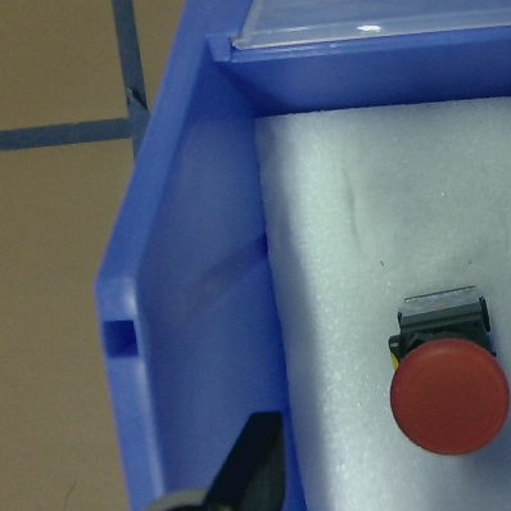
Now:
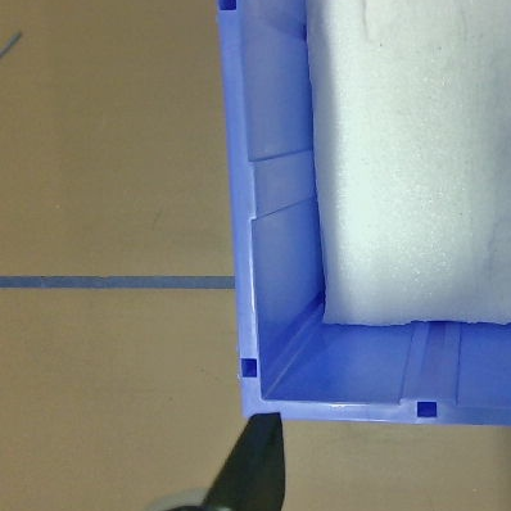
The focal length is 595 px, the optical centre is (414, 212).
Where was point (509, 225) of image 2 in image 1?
out of view
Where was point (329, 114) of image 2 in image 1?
[311, 365]
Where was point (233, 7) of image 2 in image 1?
[131, 347]
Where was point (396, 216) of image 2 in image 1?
[420, 499]
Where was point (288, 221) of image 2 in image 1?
out of view
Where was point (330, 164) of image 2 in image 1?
[318, 435]
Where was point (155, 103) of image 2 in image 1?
[53, 338]
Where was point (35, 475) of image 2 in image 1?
out of view
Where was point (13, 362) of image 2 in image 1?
out of view
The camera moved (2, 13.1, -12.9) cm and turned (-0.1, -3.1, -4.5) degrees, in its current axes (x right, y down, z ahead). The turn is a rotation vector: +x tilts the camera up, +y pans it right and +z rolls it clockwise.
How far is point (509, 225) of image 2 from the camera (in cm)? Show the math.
Match in image 1: out of view, so can't triangulate
Estimated depth ≈ 40.2 cm
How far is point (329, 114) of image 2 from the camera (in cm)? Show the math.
Match in image 1: (311, 365)
Lens distortion: small
Without the rotation = (311, 365) rotated by (0.1, 3.1, 4.5) degrees = (332, 355)
Disparity in y = 355 - 114 = 241 px
Pixels from centre = 355 - 212 = 143 px
Depth = (focal length * move down - pixels from centre * move ahead) / disparity = (595 * 13.1 - 143 * (-12.9)) / 241 = (7794.5 - (-1844.7)) / 241 = 9639.2 / 241 = 40.0 cm
